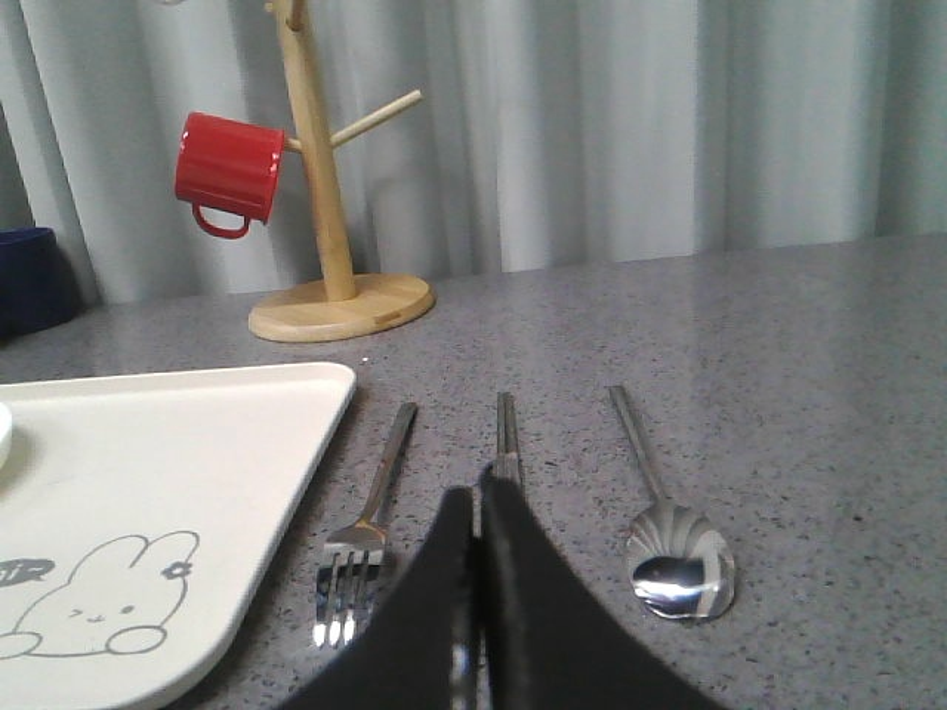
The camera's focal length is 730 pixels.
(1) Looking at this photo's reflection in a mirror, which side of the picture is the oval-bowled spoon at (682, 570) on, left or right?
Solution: left
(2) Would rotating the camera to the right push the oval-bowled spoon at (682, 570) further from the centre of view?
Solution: no
